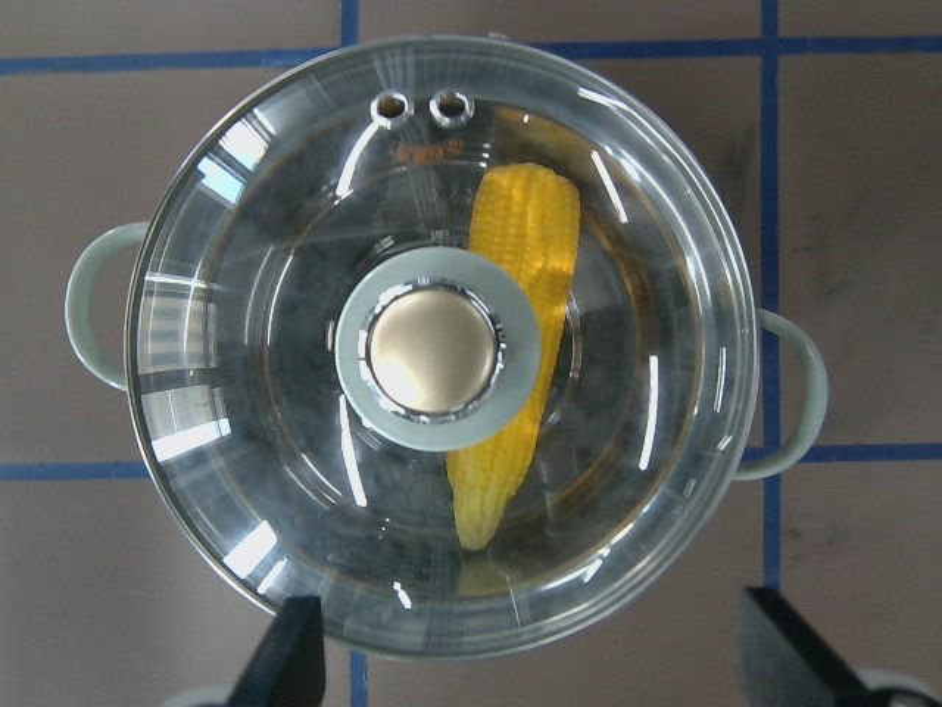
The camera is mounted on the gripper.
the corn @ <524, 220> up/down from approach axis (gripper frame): 10.4 centimetres up
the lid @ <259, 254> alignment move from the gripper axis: 10.6 centimetres left / 8.9 centimetres up
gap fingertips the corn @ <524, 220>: 18.1 centimetres
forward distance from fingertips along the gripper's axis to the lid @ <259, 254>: 14.5 centimetres
